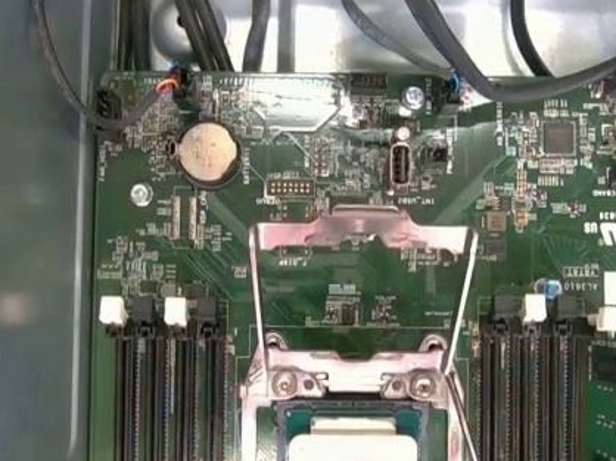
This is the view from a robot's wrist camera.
A straight line from the cpu located at [319, 460] to the spot at [479, 130] would be 5.0 inches long.
From the look of it, the spot at [198, 311] is 7.6 inches from the camera.
Between the spot at [28, 429] and the spot at [198, 311], the distance is 2.3 inches.
The spot at [565, 421] and the spot at [304, 413] are 3.5 inches apart.
From the camera's viewpoint, the closer of the spot at [479, 130] and the spot at [28, 429] is the spot at [28, 429].
The camera is separated from the cpu located at [319, 460] by 7.3 inches.
In this image, the depth of the spot at [46, 218] is roughly 7.1 inches.
The spot at [565, 421] is at a depth of 7.5 inches.
